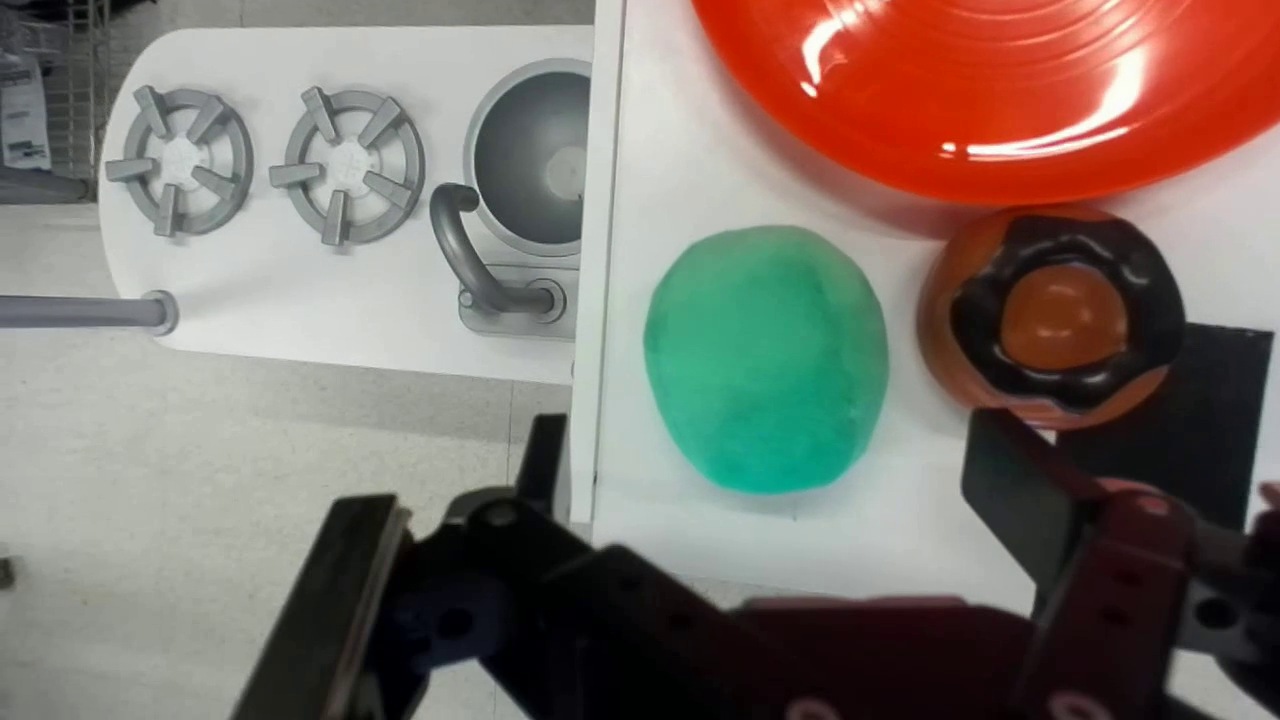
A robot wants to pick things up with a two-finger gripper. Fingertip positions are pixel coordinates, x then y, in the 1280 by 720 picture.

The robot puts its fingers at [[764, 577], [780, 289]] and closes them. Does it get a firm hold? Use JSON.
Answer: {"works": false, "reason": "finger_hits_object"}

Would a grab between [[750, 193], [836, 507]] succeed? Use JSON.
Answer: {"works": true}

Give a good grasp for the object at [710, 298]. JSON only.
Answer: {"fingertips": [[649, 243], [888, 476]]}

